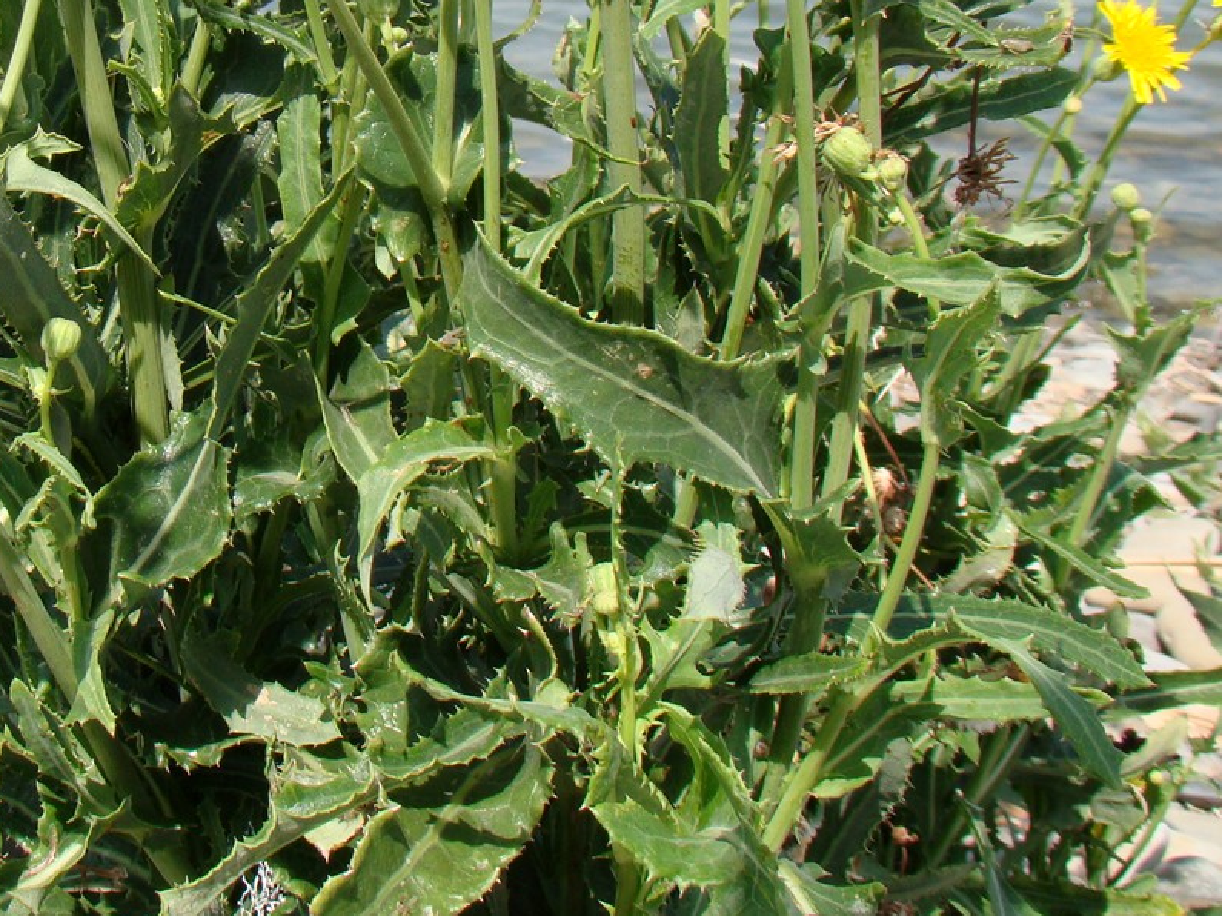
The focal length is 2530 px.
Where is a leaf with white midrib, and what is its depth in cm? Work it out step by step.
Pixel: (626, 383)
Edge pixels: (461, 297), (777, 461)
Apparent size = √((777 − 461)² + (461 − 297)²) = 356 px
Actual size ≈ 10.4 cm
Distance = focal length × actual size / apparent size = 2530 × 10.4 / 356 = 73.9 cm
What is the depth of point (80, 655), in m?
0.764
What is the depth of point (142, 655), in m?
0.846
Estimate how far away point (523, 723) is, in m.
0.755
